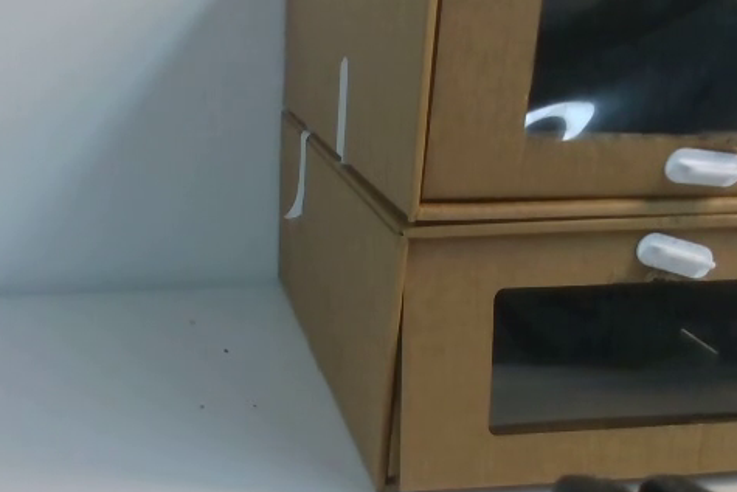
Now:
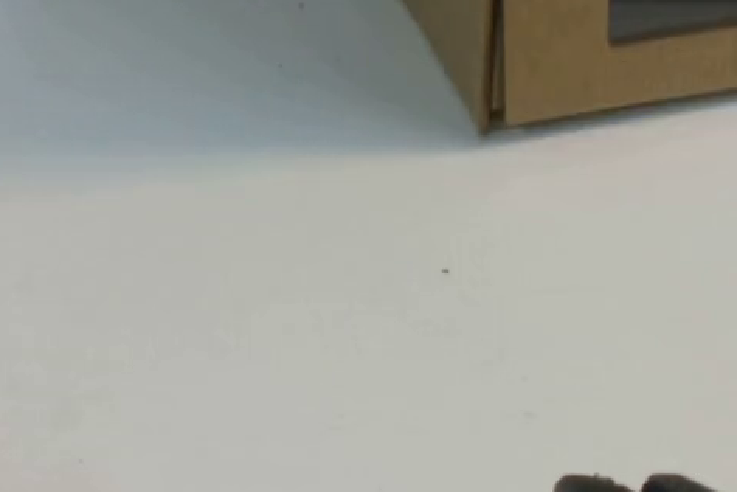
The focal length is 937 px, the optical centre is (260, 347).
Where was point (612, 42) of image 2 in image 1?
[492, 431]
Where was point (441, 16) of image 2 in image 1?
[347, 383]
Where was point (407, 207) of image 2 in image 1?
out of view
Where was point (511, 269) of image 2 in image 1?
out of view
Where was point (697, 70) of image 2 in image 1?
[565, 462]
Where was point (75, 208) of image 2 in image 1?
out of view
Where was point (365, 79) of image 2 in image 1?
[276, 428]
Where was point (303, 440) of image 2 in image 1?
out of view
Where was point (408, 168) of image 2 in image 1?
out of view
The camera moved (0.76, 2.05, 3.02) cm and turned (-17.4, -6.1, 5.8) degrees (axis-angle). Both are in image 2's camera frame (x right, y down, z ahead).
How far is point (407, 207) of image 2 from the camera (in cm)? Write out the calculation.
Match in image 1: out of view, so can't triangulate
Depth by eye ≈ 40.5 cm
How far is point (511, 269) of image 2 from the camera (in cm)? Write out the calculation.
Match in image 1: out of view, so can't triangulate
Depth by eye ≈ 36.3 cm
